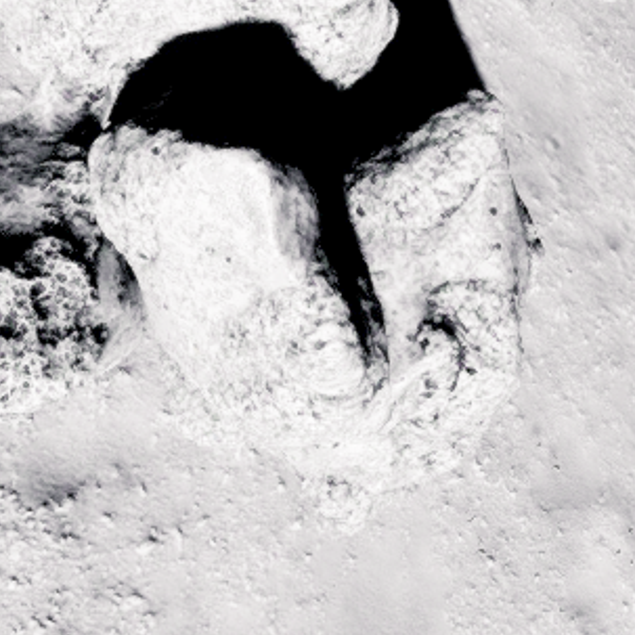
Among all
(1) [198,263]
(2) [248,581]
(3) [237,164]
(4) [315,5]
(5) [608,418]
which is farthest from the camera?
(5) [608,418]

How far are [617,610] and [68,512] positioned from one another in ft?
19.7

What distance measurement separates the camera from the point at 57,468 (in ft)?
17.0

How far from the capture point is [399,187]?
4932 millimetres

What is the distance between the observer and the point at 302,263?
4149 millimetres

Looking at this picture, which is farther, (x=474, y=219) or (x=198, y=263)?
(x=474, y=219)

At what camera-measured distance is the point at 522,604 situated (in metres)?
7.33

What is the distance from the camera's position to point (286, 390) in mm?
4628

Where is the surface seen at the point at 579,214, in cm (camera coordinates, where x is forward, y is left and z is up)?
(850, -327, 134)

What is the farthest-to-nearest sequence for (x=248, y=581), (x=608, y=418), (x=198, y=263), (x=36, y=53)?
(x=608, y=418) → (x=248, y=581) → (x=36, y=53) → (x=198, y=263)

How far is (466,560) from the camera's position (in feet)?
23.1

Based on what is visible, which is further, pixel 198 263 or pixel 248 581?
pixel 248 581

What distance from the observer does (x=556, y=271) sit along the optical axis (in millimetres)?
8161

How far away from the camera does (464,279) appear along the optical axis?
4923mm

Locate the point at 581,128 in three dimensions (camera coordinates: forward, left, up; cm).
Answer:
(879, -348, 253)

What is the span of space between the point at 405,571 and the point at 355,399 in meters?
2.72

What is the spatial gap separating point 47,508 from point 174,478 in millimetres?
990

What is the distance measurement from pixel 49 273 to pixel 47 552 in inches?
80.2

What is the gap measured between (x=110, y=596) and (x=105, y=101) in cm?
394

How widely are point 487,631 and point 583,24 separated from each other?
767cm

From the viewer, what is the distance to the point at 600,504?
802 centimetres

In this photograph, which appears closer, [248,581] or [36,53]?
[36,53]

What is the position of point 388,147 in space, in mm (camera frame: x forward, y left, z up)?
(5152, -552, 1351)
